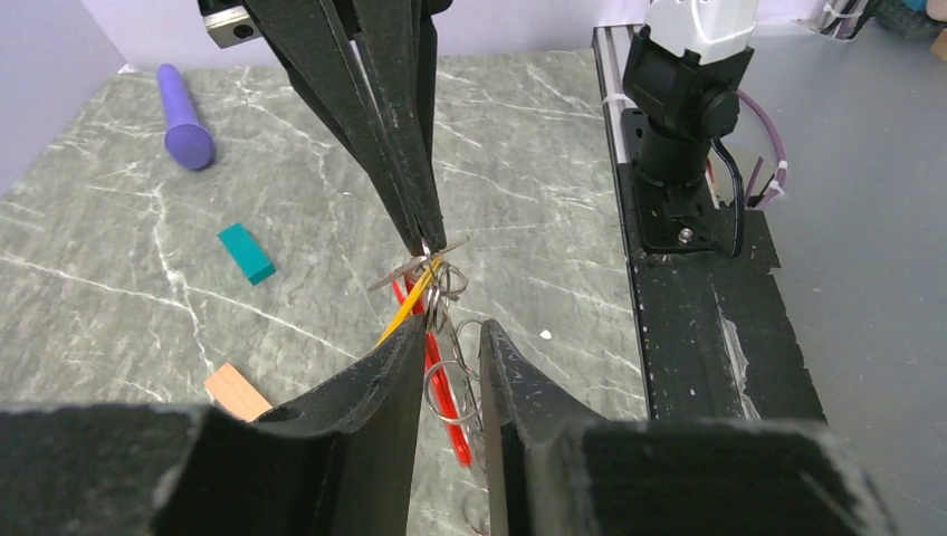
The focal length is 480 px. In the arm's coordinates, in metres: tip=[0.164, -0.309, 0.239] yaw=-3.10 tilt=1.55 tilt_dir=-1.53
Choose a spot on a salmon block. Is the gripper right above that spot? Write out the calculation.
Salmon block: at (238, 391)
Where the gripper would land: (501, 499)
Offset right in the image ≈ -0.203 m
Offset up in the image ≈ 0.078 m
Image right, in the arm's axes = (cos(yaw), sin(yaw)) = (cos(-3.10), sin(-3.10)) = (-0.999, -0.042)
Image up, in the arm's axes = (-sin(yaw), cos(yaw)) = (0.042, -0.999)
Move = offset right × image right + offset up × image up = -0.203 × (-0.999, -0.042) + 0.078 × (0.042, -0.999) = (0.206, -0.069) m
Goal = tip + move = (0.164, -0.309) + (0.206, -0.069) = (0.370, -0.378) m
Length of the move = √(0.206² + (-0.069)²) = 0.217 m
Lined up (within 0.02 m)? 0.217 ≥ 0.02, so no
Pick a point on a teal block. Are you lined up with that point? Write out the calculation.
Teal block: at (246, 251)
Where the gripper would land: (501, 499)
Offset right in the image ≈ -0.238 m
Offset up in the image ≈ 0.220 m
Image right, in the arm's axes = (cos(yaw), sin(yaw)) = (cos(-3.10), sin(-3.10)) = (-0.999, -0.042)
Image up, in the arm's axes = (-sin(yaw), cos(yaw)) = (0.042, -0.999)
Move = offset right × image right + offset up × image up = -0.238 × (-0.999, -0.042) + 0.220 × (0.042, -0.999) = (0.247, -0.210) m
Goal = tip + move = (0.164, -0.309) + (0.247, -0.210) = (0.411, -0.519) m
Length of the move = √(0.247² + (-0.210)²) = 0.324 m
Lined up (within 0.02 m)? 0.324 ≥ 0.02, so no
